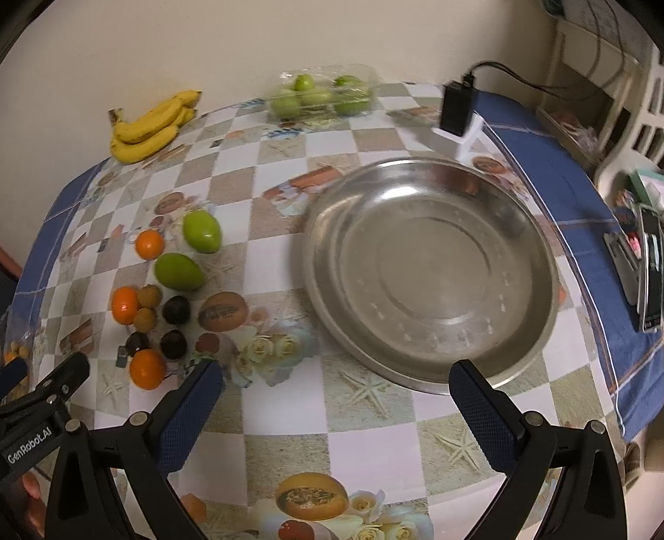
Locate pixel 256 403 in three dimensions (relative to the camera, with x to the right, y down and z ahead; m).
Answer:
(-0.060, 0.105, 0.188)

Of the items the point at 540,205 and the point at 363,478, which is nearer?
the point at 363,478

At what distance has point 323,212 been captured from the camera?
0.24m

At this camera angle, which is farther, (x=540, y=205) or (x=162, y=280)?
(x=540, y=205)

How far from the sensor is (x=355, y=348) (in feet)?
0.57

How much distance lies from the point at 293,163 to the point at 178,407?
315 millimetres

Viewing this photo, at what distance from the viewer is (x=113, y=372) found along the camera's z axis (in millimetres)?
204

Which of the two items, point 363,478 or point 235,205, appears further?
point 235,205

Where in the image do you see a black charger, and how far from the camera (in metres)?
[458,109], 0.262 metres

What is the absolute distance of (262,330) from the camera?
0.22 metres

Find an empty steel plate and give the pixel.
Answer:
[431,273]

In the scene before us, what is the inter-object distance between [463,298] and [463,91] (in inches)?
9.69

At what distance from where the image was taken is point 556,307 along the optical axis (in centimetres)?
17.0

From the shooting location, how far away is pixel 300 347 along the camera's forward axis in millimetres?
209

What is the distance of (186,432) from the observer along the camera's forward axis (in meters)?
0.07

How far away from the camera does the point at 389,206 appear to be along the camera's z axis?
0.901ft

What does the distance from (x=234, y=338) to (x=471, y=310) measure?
210 mm

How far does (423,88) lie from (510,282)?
44.0cm

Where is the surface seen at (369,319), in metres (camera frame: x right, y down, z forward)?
(0.031, 0.041, 0.217)
